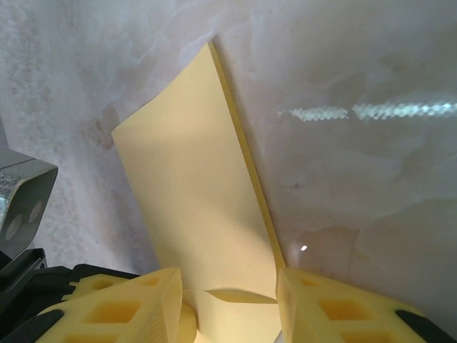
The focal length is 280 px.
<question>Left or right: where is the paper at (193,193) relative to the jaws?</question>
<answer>Left</answer>
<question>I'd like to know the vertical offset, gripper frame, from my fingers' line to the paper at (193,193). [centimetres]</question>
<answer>1.0 cm up</answer>
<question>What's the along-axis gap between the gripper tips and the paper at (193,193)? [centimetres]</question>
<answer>4.2 cm</answer>
